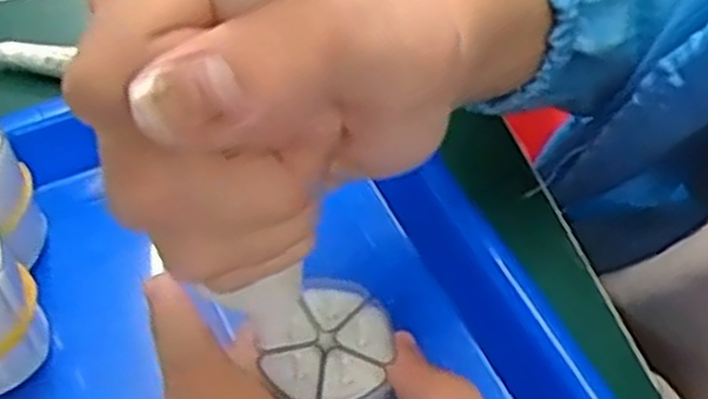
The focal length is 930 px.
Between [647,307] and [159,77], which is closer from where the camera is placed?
[159,77]

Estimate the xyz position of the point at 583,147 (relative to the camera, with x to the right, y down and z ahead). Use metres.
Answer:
(0.087, -0.020, 0.353)

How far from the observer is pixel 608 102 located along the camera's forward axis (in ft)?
1.111

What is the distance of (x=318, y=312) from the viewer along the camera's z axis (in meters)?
0.267

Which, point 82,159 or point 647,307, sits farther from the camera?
point 82,159

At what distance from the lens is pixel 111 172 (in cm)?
17.1

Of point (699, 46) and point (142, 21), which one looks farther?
point (699, 46)

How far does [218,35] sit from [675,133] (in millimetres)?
209

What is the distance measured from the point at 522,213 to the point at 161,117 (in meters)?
0.237

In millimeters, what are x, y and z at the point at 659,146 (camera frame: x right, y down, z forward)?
(108, -19, 331)

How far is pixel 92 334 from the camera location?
34.3 centimetres

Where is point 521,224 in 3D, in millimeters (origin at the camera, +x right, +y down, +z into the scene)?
(65, 10, 364)

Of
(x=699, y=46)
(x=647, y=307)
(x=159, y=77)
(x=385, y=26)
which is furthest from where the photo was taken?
(x=647, y=307)

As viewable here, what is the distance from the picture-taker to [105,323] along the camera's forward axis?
348 millimetres

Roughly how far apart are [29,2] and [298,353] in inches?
9.48

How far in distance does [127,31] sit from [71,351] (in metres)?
0.207

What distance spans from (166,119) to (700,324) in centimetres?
20.2

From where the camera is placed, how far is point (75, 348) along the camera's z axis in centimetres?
33.6

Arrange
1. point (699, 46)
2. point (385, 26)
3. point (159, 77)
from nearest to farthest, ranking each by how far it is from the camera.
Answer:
1. point (159, 77)
2. point (385, 26)
3. point (699, 46)

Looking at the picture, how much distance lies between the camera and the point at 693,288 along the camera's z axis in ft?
0.929

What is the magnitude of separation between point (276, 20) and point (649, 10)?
0.200 meters

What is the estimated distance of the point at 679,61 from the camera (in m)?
0.292

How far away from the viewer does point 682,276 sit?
286 millimetres
